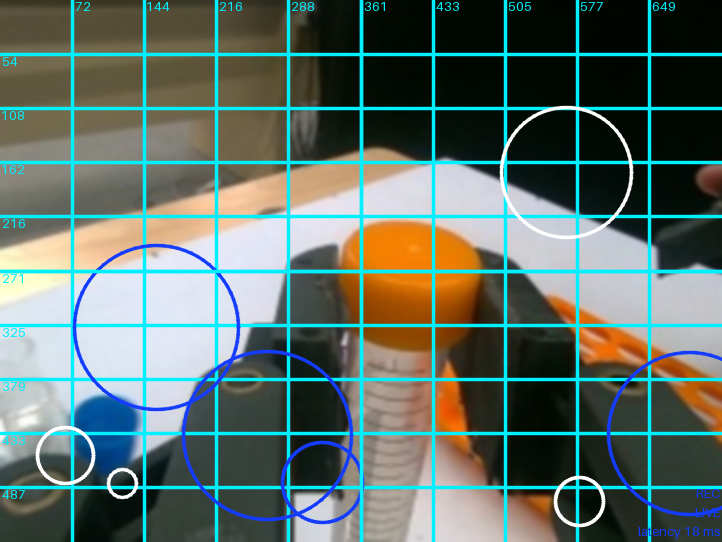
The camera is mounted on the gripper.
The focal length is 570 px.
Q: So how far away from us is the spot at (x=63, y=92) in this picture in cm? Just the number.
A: 142.1
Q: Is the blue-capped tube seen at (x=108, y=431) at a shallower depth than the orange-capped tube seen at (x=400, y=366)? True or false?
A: False.
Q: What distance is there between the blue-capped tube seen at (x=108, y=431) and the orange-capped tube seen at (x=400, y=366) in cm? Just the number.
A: 8.2
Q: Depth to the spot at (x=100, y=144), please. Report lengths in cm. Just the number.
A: 223.9
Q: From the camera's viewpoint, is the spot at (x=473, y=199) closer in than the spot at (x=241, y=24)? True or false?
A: True.
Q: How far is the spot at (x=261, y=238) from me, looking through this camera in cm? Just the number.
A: 47.2
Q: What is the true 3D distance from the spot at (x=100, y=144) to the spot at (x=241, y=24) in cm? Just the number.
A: 92.2
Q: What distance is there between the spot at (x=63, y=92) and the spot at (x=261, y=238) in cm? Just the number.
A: 124.5
